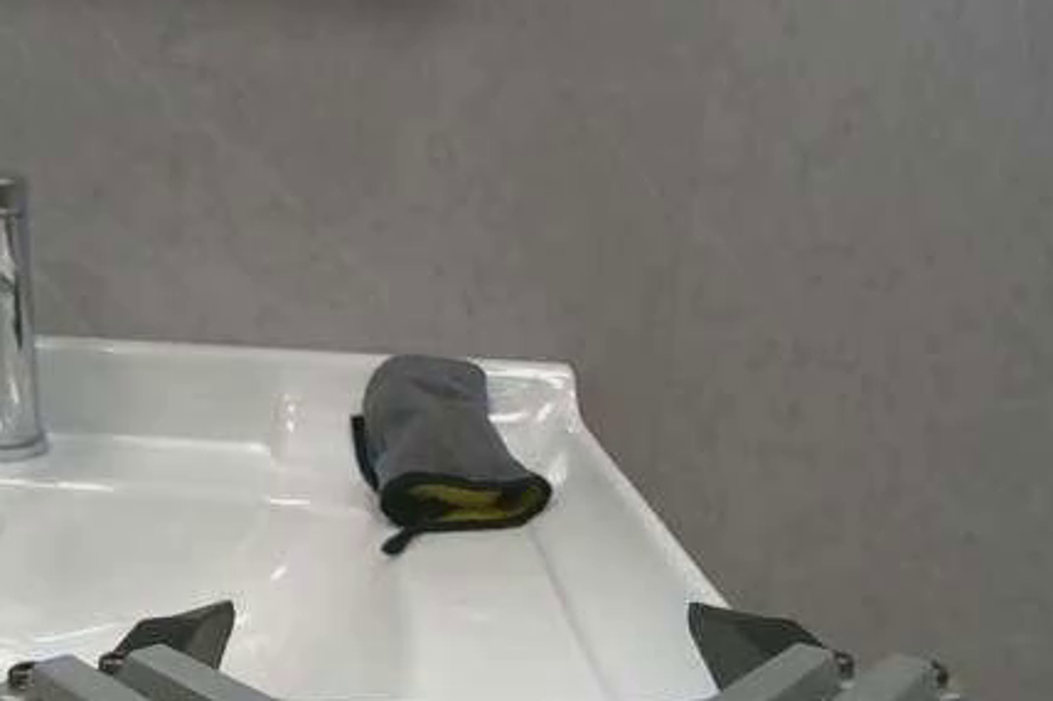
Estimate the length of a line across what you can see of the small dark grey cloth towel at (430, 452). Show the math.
Physical size ≈ 8.8 cm
Edges: (367, 481), (493, 424)
Size in pixels = √((493 - 367)² + (481 - 424)²) = 138 px
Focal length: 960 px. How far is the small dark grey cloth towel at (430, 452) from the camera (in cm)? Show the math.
Distance = focal length × physical size / size in pixels = 960 × 8.8 / 138 = 61.2 cm
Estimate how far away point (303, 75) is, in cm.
66.4
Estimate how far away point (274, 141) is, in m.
0.68
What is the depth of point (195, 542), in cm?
61.4
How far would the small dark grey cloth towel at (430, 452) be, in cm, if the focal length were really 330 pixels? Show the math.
Distance = focal length × physical size / size in pixels = 330 × 8.8 / 138 = 21.0 cm
